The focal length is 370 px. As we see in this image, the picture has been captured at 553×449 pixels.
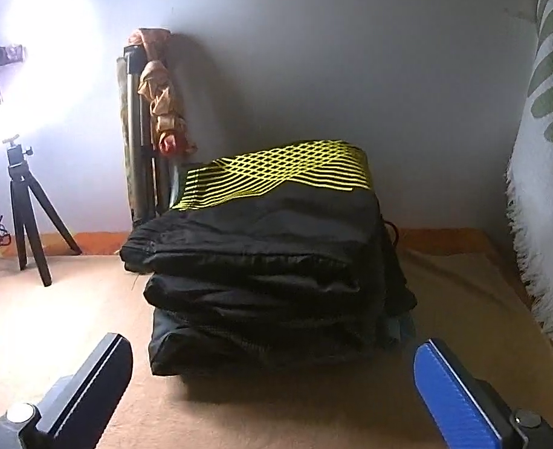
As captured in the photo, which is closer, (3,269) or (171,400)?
(171,400)

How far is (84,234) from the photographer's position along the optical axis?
596mm

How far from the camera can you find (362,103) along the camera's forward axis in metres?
0.50

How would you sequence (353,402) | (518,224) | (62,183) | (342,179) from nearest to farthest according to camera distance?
(353,402)
(342,179)
(518,224)
(62,183)

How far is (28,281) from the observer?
47.7cm

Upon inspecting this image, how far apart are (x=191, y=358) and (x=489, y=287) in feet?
1.33

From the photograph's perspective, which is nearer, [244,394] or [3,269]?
[244,394]

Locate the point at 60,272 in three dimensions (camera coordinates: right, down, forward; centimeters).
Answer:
(-32.8, 7.3, 49.7)

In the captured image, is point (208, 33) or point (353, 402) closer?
point (353, 402)

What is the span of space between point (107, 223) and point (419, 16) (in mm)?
594

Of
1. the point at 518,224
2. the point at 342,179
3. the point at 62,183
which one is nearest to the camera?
the point at 342,179

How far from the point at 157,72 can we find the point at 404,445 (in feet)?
1.62

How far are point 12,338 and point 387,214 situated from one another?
58.1 cm

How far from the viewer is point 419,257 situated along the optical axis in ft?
1.74

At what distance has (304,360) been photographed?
0.32 meters

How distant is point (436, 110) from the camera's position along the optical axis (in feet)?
1.64

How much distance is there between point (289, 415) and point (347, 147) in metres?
0.30

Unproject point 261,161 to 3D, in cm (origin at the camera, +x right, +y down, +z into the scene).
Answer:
(-1.8, -7.7, 45.1)

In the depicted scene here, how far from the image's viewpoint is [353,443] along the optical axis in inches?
10.91

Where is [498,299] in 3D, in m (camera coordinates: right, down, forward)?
(0.303, 0.100, 0.436)

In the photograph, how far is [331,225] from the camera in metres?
0.32

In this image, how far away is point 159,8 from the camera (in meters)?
0.44

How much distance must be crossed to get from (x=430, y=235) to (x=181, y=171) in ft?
1.35
